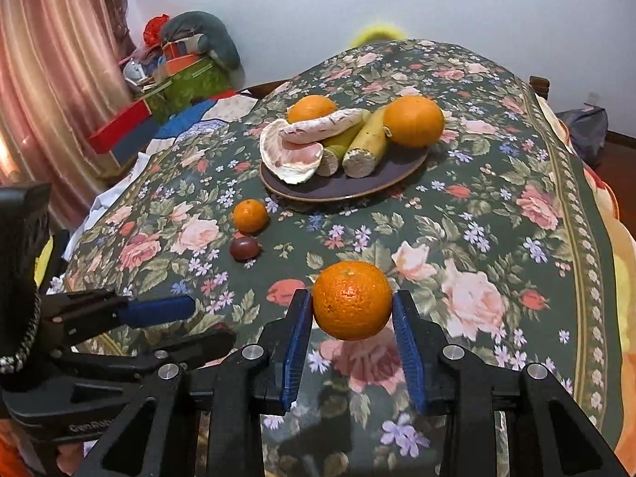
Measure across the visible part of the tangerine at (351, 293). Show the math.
Real size ≈ 3.6 cm
Opposite edges: (347, 260), (358, 340)
Size in the image = √((358 - 347)² + (340 - 260)²) = 81 px
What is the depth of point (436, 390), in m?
0.064
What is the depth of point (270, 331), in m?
0.089
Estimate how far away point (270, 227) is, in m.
0.264
